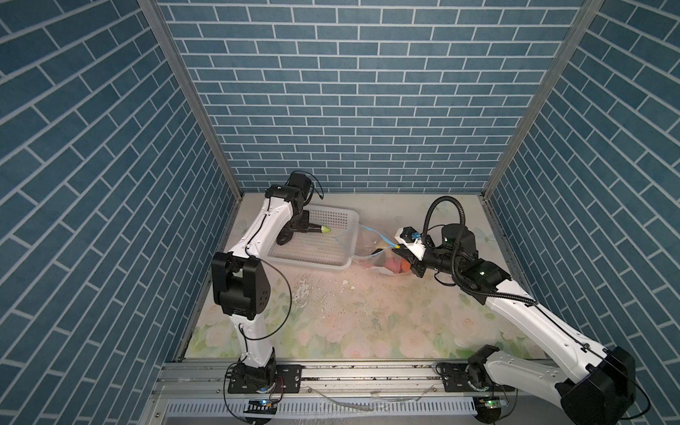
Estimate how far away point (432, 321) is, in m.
0.86
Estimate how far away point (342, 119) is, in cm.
98.1
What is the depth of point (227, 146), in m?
1.06
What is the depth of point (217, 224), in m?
1.09
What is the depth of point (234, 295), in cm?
51.4
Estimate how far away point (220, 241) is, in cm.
111.9
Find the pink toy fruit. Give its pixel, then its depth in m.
(395, 264), 0.793 m
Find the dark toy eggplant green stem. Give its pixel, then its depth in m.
(311, 227), 1.060 m
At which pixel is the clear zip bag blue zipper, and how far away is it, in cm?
(367, 248), 98.5 cm
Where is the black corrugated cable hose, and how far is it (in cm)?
(515, 297), 50.4 cm
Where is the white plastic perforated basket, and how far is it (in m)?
(326, 250), 0.545 m
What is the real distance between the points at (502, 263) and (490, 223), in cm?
20.6
